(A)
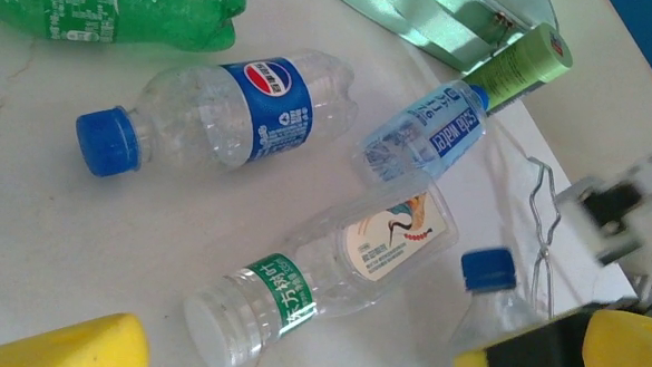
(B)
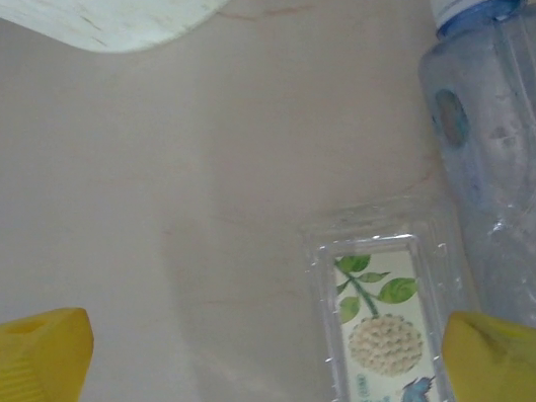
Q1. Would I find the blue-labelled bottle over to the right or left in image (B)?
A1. right

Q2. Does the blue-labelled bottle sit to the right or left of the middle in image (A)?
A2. left

